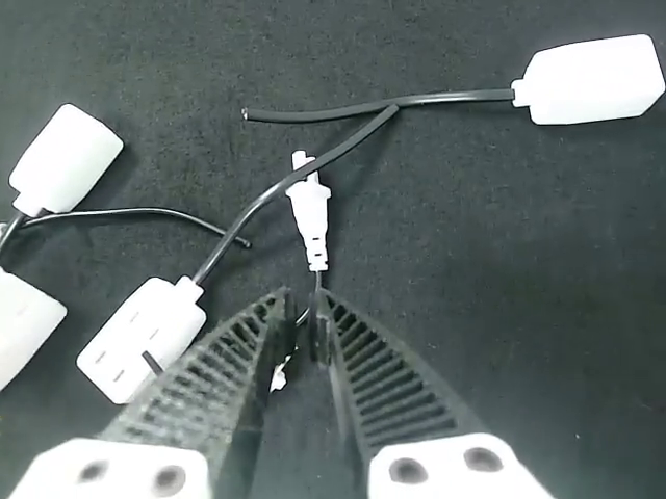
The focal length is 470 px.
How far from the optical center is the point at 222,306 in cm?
21.3

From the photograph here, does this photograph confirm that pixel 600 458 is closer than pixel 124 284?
Yes

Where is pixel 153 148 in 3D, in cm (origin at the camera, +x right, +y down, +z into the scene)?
(-8.9, -4.8, 24.2)

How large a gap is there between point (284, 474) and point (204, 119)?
171mm

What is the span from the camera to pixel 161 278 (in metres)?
0.222

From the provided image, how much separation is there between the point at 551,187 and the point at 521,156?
0.019 metres

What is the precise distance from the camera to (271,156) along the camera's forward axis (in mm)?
230

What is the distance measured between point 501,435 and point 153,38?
259mm

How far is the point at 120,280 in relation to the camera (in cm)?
22.5

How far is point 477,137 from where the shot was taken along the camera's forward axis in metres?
0.216

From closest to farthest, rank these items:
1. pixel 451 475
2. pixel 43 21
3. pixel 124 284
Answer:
pixel 451 475, pixel 124 284, pixel 43 21

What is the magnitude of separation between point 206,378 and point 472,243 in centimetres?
14.0

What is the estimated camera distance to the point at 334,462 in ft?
0.620

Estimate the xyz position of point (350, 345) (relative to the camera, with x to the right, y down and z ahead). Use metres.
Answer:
(0.005, 0.024, 0.109)

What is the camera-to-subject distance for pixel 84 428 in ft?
0.684

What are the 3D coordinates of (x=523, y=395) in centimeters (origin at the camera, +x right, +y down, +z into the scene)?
(7.6, 6.0, 18.5)

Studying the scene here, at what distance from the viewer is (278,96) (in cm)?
23.9

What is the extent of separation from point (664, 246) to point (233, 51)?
22.0 cm

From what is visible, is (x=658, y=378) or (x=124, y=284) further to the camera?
(x=124, y=284)

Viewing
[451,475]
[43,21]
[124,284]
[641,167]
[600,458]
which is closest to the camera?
[451,475]

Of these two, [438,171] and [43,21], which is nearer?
[438,171]

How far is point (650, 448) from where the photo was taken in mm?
173

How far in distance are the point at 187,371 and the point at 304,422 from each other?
109mm
